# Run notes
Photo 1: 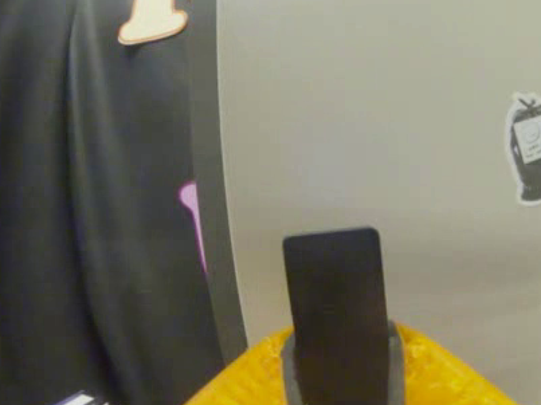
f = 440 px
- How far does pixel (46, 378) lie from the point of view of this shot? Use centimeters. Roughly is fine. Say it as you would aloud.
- seventy centimetres
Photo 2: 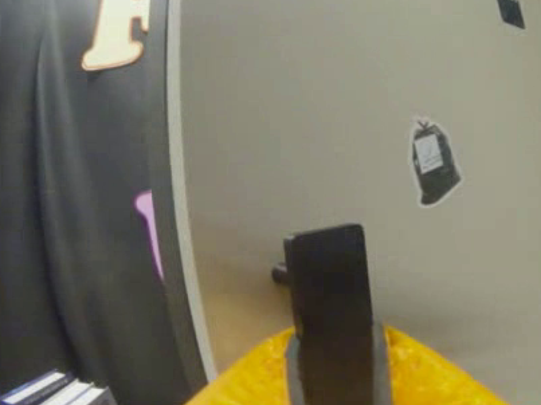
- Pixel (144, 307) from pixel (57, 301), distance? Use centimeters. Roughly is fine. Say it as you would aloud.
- twenty-two centimetres
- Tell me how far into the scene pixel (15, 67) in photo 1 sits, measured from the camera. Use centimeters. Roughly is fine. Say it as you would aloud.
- seventy-two centimetres
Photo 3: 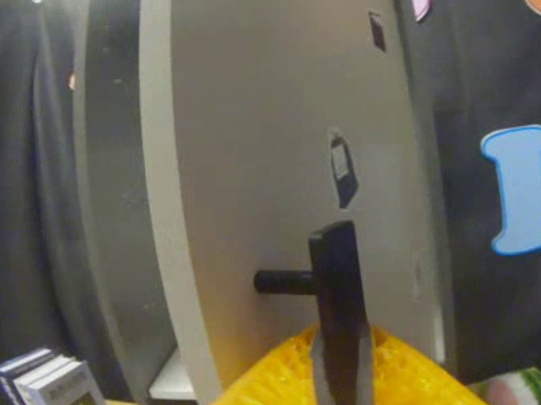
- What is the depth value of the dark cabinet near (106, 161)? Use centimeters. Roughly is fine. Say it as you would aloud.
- forty-seven centimetres
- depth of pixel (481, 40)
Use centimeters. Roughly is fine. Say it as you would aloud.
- seventy-eight centimetres
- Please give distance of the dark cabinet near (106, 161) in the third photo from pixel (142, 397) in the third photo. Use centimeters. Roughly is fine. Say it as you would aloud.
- thirty-one centimetres
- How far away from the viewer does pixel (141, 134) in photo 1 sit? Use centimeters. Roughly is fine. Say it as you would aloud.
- seventy-eight centimetres
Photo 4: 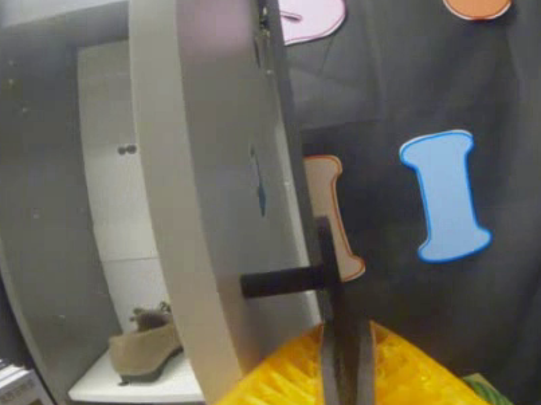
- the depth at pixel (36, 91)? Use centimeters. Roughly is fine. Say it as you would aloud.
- fifty-eight centimetres
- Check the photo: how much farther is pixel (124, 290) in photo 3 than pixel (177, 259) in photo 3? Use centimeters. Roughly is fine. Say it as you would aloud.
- thirty-four centimetres
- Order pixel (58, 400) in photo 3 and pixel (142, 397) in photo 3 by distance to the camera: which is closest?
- pixel (142, 397) in photo 3
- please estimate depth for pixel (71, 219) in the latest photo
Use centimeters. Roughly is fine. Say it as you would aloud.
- sixty-six centimetres
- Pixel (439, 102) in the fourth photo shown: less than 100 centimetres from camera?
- yes
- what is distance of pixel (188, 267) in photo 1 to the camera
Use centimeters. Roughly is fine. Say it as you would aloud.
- seventy-six centimetres
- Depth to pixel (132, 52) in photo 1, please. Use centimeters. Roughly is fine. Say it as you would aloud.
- seventy-nine centimetres
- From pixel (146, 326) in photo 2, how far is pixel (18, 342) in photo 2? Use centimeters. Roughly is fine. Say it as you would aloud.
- thirty centimetres
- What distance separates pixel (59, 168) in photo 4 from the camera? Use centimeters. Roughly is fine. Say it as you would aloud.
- sixty-four centimetres
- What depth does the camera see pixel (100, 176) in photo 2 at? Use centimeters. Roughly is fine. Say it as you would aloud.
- eighty-eight centimetres
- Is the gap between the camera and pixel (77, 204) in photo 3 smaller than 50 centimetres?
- no
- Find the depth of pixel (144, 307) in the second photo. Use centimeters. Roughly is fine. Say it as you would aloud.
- eighty-six centimetres
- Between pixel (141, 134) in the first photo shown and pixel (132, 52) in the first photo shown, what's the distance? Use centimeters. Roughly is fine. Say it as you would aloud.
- nineteen centimetres
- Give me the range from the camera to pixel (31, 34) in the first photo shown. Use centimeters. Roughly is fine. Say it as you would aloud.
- seventy-five centimetres
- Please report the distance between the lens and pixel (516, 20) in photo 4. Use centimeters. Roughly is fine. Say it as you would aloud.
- seventy-five centimetres
